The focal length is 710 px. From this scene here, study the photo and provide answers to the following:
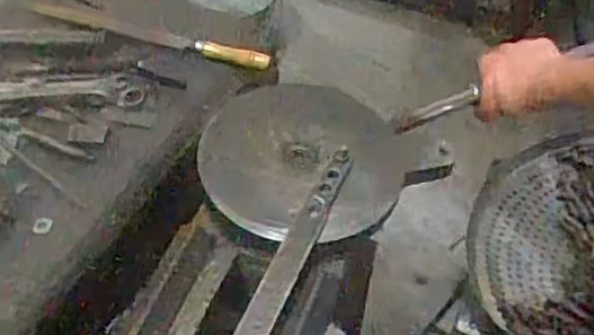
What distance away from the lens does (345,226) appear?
1.993ft

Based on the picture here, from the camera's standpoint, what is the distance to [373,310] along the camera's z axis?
0.813 m

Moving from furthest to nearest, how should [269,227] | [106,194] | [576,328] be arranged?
[576,328], [106,194], [269,227]

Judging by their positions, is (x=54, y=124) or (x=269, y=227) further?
(x=54, y=124)

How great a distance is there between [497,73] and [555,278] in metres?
0.243

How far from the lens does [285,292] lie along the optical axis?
561mm

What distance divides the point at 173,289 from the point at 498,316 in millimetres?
383

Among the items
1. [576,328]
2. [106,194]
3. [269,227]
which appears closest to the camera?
[269,227]

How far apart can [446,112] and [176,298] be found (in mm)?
322

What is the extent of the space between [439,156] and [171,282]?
27.1cm

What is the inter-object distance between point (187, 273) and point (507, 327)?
0.379 metres

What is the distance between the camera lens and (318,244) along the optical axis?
59.1 centimetres

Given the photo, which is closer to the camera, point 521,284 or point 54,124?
point 54,124

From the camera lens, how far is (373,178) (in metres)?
0.639

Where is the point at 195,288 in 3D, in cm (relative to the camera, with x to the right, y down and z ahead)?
(-8.6, 10.2, 59.9)

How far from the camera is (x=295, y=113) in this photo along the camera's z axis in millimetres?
667

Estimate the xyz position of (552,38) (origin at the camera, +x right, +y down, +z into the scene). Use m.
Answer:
(0.248, -0.125, 0.699)

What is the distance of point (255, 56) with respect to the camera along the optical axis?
76.8 cm

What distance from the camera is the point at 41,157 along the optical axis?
0.686 m

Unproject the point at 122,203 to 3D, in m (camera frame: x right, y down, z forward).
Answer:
(-0.164, 0.034, 0.658)

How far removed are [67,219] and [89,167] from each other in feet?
0.190

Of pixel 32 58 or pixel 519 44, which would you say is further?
pixel 32 58

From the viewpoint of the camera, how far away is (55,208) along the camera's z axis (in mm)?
656
